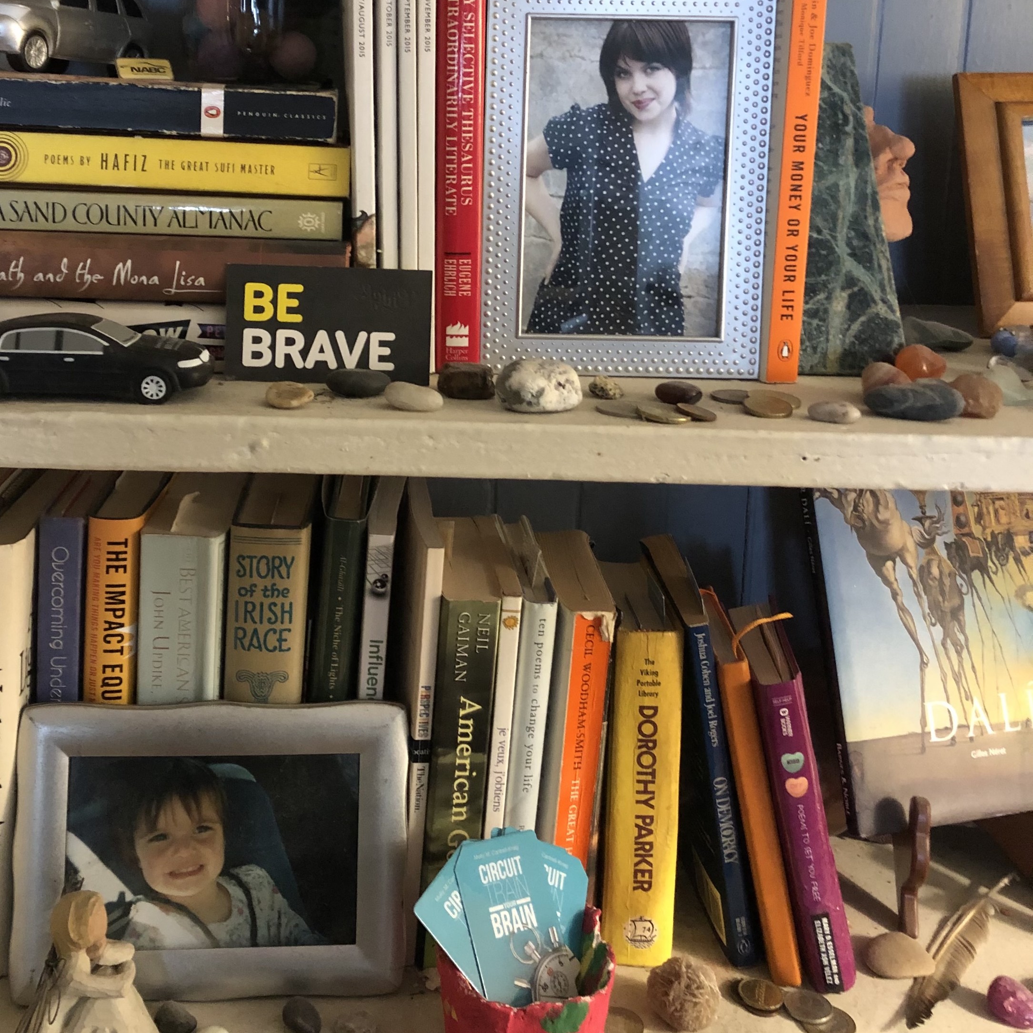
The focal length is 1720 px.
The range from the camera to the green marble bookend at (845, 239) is 80.9cm.
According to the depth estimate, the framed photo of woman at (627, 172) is 77.8cm from the camera.
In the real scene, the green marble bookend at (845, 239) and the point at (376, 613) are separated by 28.0cm, point to point.
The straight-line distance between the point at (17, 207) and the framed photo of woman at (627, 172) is 27.0cm.
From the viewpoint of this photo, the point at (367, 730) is 77.9cm away.
